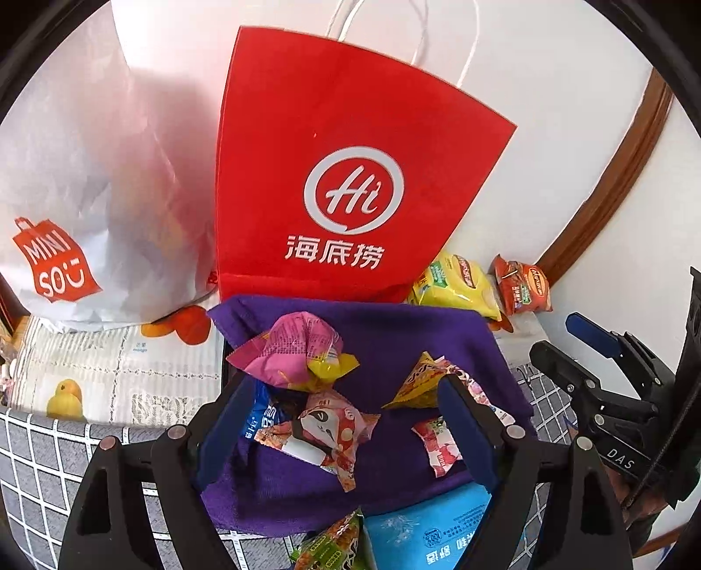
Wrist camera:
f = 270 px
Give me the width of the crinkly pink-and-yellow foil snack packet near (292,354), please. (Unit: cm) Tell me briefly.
Close to 7.2 centimetres.
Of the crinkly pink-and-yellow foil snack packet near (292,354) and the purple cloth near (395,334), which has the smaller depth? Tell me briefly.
The crinkly pink-and-yellow foil snack packet.
